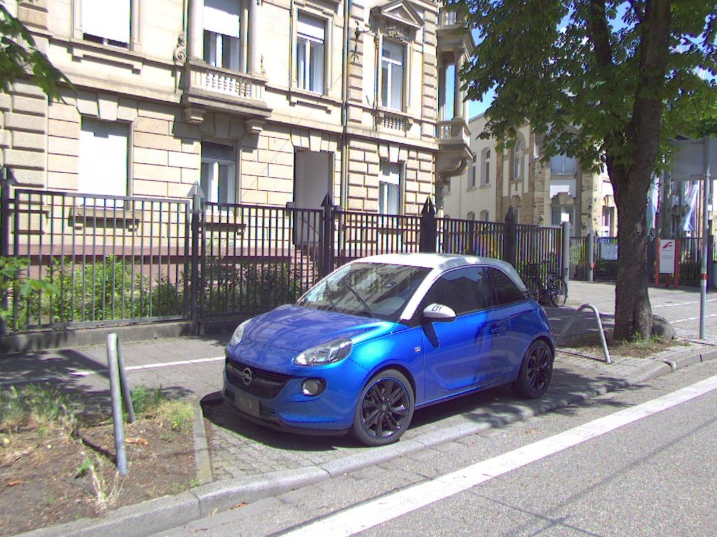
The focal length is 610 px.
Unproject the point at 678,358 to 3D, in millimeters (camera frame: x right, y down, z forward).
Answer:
(4384, 1185, 8436)

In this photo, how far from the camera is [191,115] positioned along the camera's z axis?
48.6 ft

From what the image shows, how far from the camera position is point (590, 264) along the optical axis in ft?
82.8

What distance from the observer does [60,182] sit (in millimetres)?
13109

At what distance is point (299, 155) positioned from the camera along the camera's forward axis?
19.7 metres

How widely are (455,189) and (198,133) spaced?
2669 cm

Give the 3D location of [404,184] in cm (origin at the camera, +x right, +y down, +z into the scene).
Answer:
(154, -272, 2021)

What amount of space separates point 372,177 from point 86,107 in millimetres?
8711

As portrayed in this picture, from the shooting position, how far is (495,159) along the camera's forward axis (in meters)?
34.2

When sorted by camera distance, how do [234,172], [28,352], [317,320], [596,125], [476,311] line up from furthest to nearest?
[234,172] → [596,125] → [28,352] → [476,311] → [317,320]

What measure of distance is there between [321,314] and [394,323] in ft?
2.14

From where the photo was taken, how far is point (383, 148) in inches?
763

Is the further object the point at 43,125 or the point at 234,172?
the point at 234,172

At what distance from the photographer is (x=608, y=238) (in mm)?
31035

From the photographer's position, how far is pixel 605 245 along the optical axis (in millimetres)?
25360

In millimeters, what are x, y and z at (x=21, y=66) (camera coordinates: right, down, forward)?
(-2160, -1247, 3803)

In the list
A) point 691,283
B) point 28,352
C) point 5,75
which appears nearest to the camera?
point 5,75

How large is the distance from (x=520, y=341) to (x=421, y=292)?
1399 mm

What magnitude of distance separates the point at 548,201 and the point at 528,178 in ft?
5.72

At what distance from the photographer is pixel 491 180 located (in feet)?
114

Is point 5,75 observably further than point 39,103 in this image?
No

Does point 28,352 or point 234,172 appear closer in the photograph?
point 28,352

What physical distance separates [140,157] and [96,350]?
7856 mm
